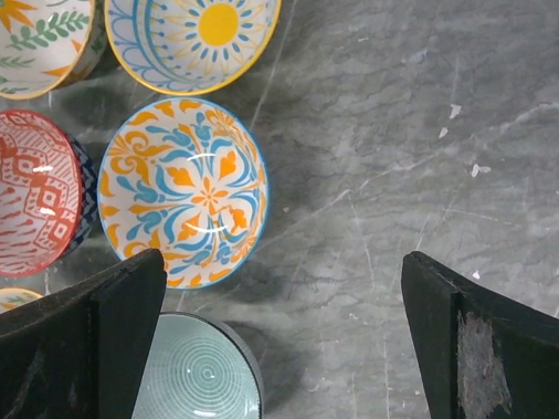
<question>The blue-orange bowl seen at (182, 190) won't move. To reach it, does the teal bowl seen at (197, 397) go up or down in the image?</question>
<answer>up</answer>
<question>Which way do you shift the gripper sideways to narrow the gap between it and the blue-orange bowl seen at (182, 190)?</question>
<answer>left</answer>
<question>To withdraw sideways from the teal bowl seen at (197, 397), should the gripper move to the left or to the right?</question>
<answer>right</answer>
